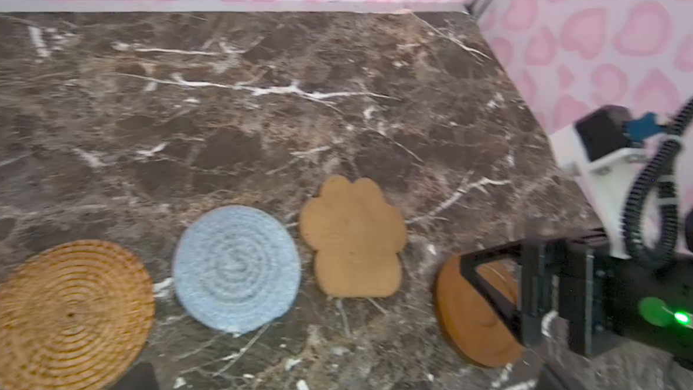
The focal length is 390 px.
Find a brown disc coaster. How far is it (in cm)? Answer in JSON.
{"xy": [477, 332], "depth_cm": 39.2}
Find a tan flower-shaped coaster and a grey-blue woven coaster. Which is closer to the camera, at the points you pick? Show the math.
Tan flower-shaped coaster: at (352, 225), depth ≈ 40.3 cm
Grey-blue woven coaster: at (235, 269), depth ≈ 34.2 cm
Compare the depths: 34.2 < 40.3
Closer: grey-blue woven coaster
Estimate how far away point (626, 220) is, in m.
0.23
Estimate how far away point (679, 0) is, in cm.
50.6
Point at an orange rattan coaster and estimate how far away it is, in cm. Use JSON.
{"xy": [71, 311], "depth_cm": 28.9}
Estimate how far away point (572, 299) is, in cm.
24.4
